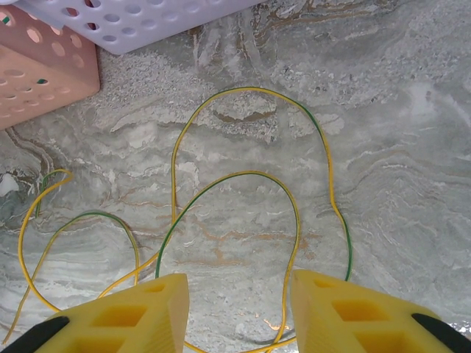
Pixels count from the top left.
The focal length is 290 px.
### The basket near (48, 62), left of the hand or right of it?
left

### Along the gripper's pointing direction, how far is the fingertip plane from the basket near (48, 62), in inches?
around 4.3 in

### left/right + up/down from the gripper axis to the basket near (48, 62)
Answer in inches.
left by 4.4 in; up by 2.4 in

